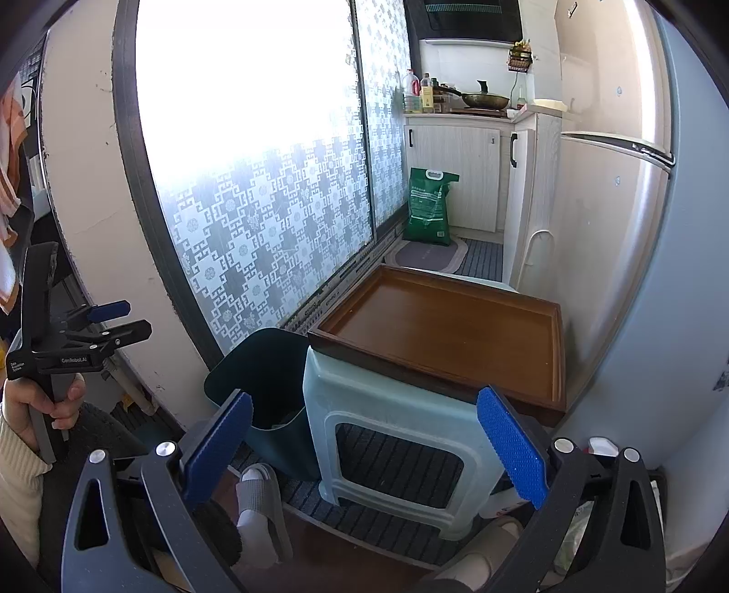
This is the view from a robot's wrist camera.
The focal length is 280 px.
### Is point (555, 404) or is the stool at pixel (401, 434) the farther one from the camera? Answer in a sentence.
I'd go with the stool at pixel (401, 434).

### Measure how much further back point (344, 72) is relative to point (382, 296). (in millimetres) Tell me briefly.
by 383 mm

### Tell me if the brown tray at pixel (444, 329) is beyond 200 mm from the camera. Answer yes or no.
Yes

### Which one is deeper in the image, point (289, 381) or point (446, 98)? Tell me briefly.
Farther: point (446, 98)

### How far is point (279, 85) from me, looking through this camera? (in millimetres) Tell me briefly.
Somewhere near 549 mm.

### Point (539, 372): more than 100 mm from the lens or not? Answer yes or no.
Yes

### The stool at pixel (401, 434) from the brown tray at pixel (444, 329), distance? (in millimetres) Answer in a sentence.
My estimate is 129 mm.

